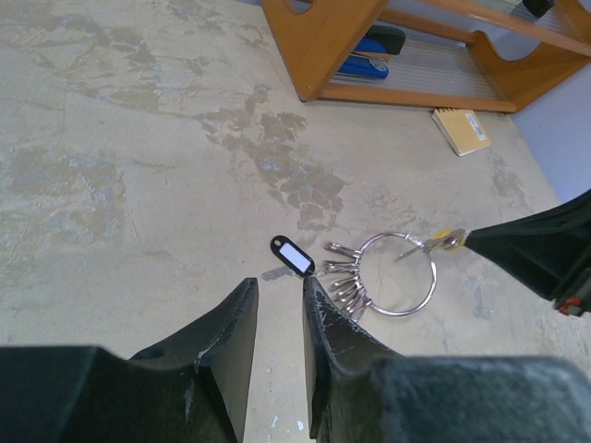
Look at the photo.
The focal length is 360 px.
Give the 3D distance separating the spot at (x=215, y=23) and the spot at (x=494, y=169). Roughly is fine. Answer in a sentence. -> The actual distance between the spot at (x=215, y=23) and the spot at (x=494, y=169) is close to 471 mm.
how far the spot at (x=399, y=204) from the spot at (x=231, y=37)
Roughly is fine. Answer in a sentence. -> The distance from the spot at (x=399, y=204) to the spot at (x=231, y=37) is 281 mm.
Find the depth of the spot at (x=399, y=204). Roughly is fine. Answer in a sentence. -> The photo places the spot at (x=399, y=204) at a depth of 437 mm.
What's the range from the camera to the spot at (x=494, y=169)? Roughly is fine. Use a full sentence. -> The camera's distance to the spot at (x=494, y=169) comes out to 583 mm.
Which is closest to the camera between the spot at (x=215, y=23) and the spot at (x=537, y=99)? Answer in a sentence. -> The spot at (x=215, y=23) and the spot at (x=537, y=99) differ in depth, and the closer of them is the spot at (x=215, y=23).
